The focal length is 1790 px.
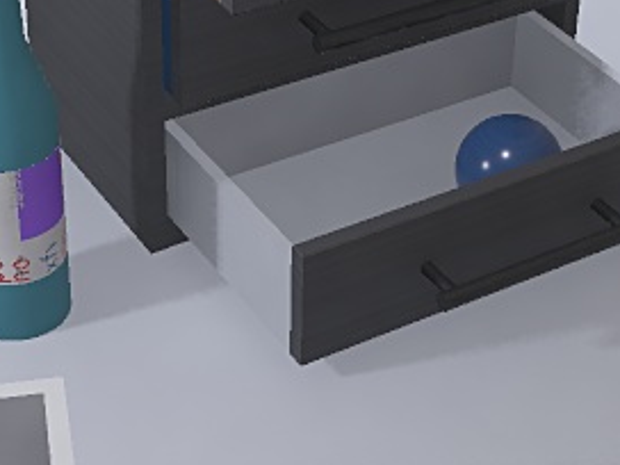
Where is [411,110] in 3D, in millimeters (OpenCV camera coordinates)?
(66, -80, 1169)

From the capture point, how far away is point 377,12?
1.051 m

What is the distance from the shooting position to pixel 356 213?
3.570ft

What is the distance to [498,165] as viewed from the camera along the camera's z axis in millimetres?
1039

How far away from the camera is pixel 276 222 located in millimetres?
1079

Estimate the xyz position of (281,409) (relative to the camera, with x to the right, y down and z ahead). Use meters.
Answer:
(-0.015, 0.095, 0.970)

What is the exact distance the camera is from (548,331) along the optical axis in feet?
3.363

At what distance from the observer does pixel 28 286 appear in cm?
99.0

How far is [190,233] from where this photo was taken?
1.065m

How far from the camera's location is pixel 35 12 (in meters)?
1.129

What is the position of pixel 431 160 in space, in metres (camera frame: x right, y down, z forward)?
(0.078, -0.046, 1.135)

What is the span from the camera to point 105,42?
103.7cm
